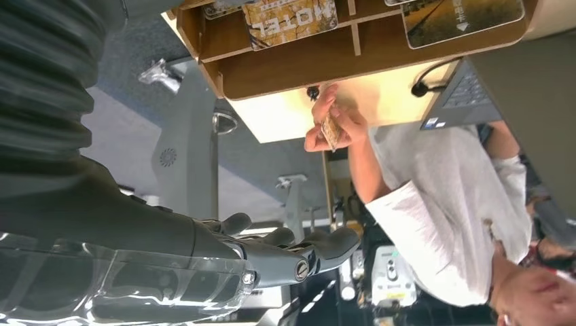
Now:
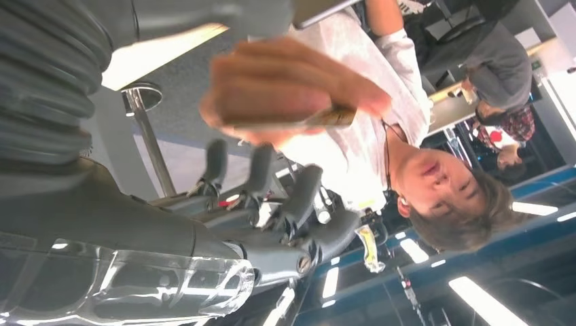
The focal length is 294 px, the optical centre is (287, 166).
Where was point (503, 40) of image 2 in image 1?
out of view
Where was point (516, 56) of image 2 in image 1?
out of view
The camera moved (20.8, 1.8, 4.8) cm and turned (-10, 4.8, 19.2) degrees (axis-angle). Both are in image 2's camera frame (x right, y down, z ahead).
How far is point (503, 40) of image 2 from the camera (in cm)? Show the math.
Match in image 1: out of view, so can't triangulate
Depth ≈ 192.8 cm
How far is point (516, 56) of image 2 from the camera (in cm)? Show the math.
Match in image 1: out of view, so can't triangulate
Depth ≈ 193.3 cm
